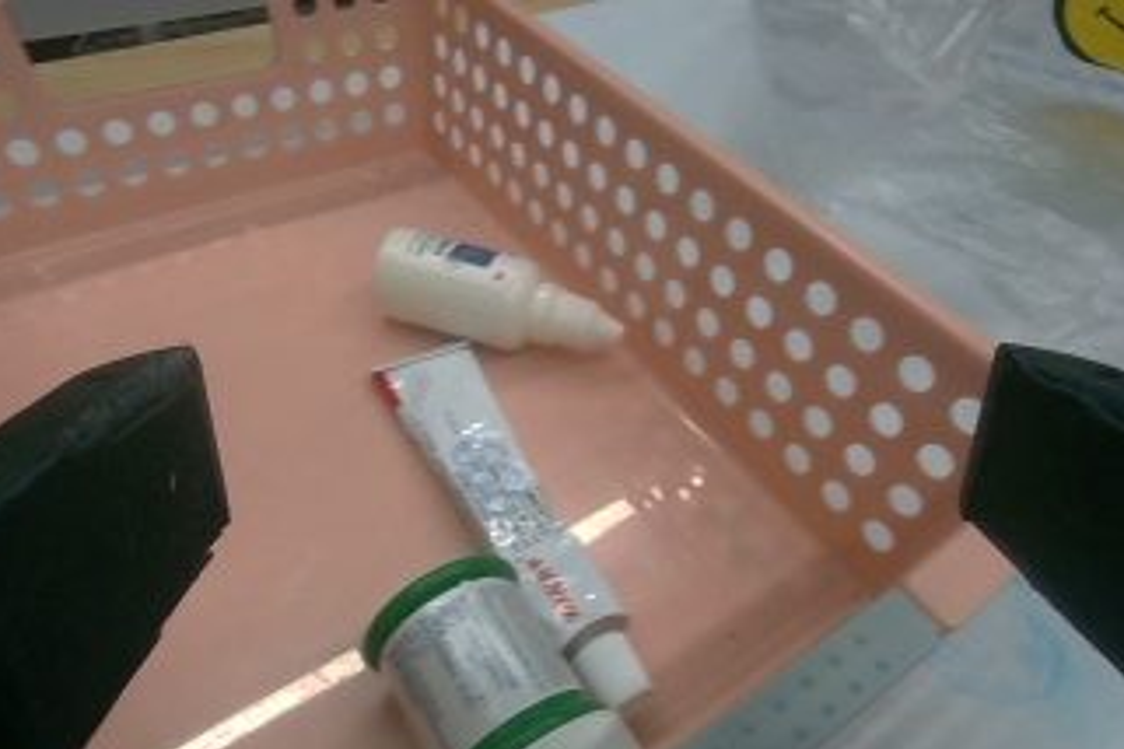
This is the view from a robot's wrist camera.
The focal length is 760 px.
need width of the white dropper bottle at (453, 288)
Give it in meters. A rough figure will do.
0.03 m.
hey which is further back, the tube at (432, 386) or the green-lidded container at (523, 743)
The tube.
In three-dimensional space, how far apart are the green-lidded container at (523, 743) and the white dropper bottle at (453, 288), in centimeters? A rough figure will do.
15 cm.
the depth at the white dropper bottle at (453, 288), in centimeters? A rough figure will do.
24 cm.
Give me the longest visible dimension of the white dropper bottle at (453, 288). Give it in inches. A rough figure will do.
3 in.
